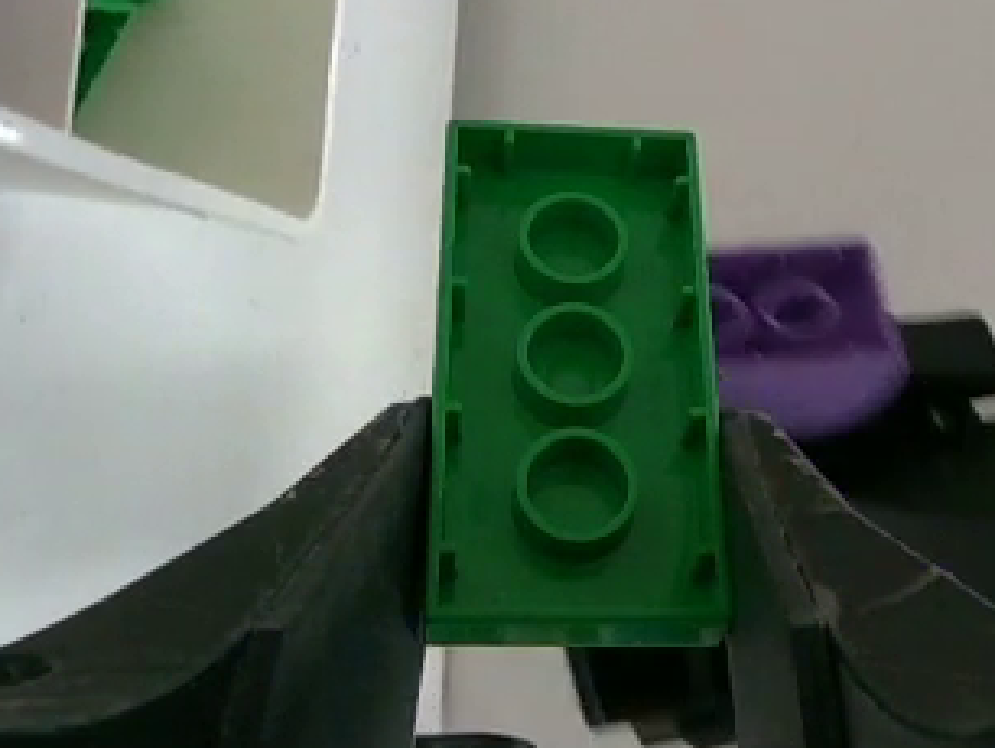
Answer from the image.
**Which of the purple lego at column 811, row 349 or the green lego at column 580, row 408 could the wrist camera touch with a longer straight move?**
the purple lego

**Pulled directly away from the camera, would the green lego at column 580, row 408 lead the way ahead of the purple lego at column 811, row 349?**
no

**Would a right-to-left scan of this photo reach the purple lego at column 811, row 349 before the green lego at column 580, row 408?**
yes

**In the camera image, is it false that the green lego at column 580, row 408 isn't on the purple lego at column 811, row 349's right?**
no

